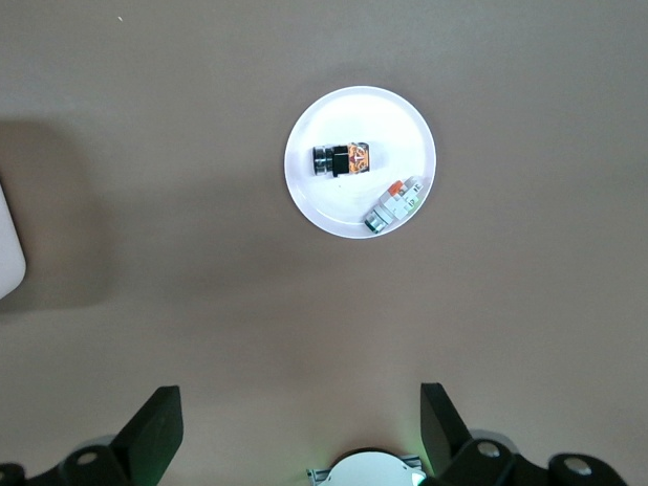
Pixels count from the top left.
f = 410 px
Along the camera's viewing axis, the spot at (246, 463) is 66.7 centimeters out.
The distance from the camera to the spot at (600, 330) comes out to 58.6 centimeters.
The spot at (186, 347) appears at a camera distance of 59.5 centimeters.
